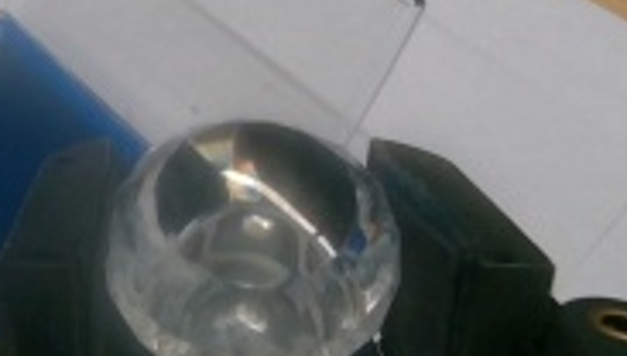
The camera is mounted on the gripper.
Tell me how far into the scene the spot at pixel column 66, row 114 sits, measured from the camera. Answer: 23.5cm
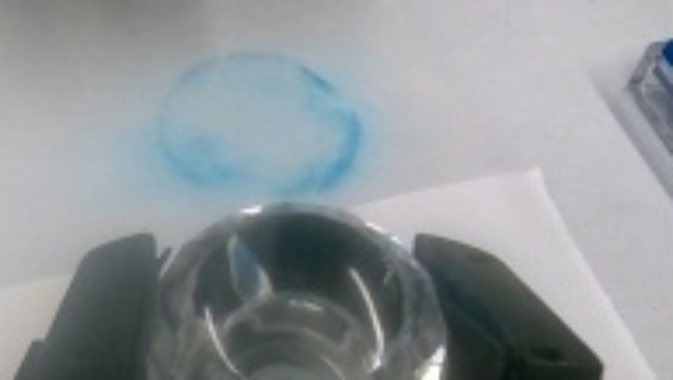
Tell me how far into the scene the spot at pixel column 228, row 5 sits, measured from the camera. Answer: 20.9cm
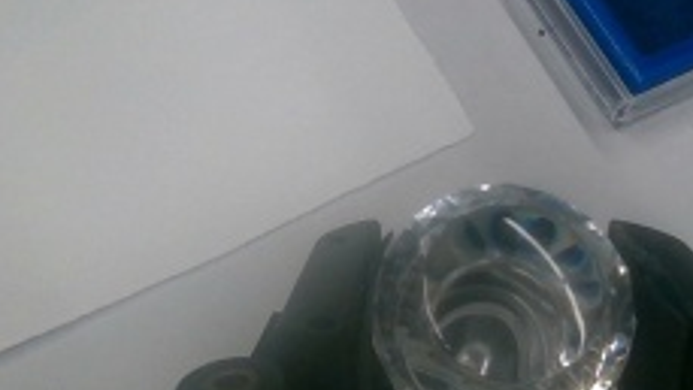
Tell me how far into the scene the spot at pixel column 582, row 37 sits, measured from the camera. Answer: 16.6cm
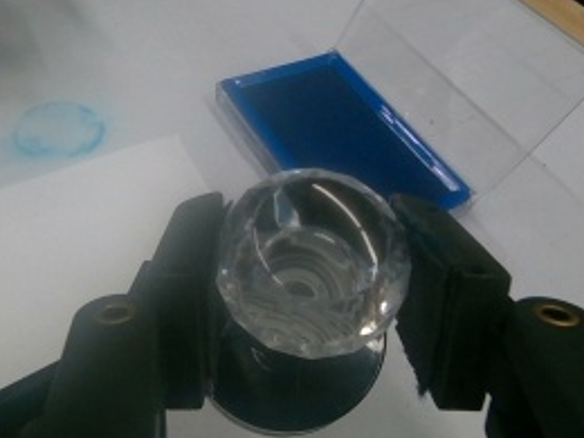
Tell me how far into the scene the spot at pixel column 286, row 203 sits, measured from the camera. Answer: 9.1cm
